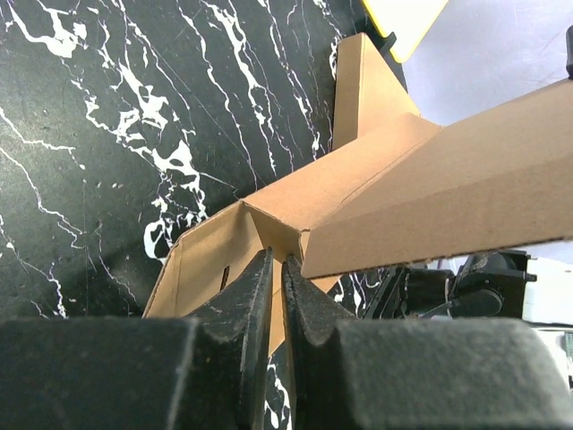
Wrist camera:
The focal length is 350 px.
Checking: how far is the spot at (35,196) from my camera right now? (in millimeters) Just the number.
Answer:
155
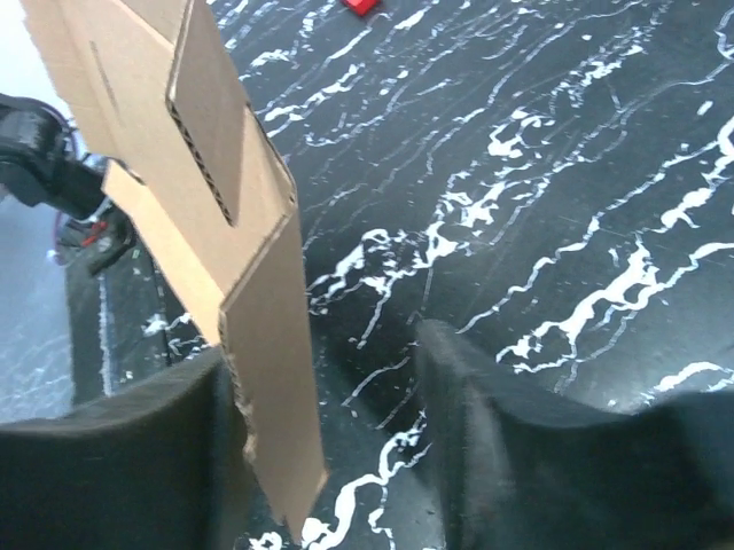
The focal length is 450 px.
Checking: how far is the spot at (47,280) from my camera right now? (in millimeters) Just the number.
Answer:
558
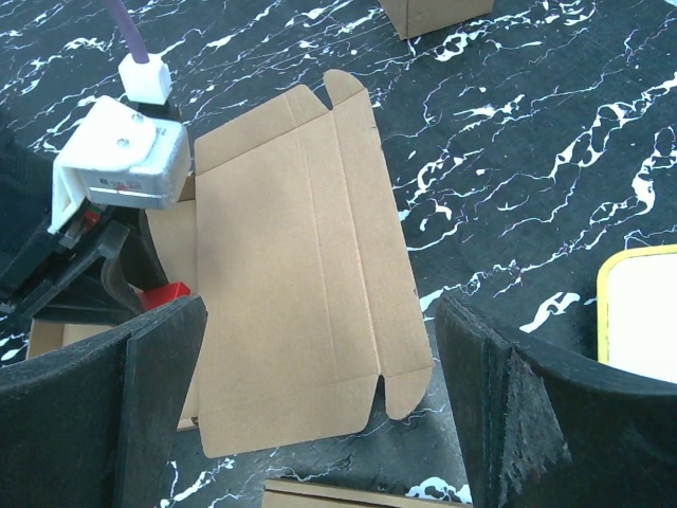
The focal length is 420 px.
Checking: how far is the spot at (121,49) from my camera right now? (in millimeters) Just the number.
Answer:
484
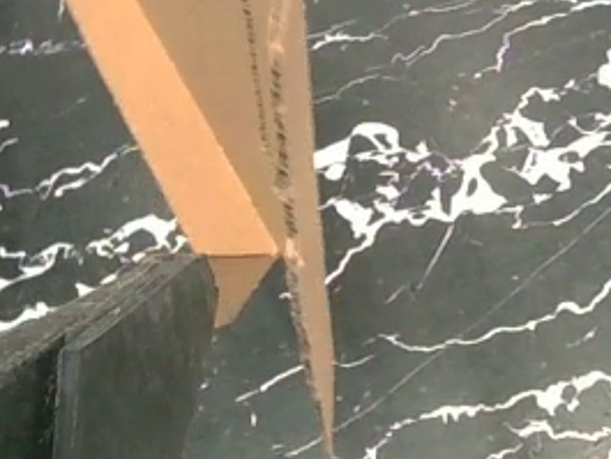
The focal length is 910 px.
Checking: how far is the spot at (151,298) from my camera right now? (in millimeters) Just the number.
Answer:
132
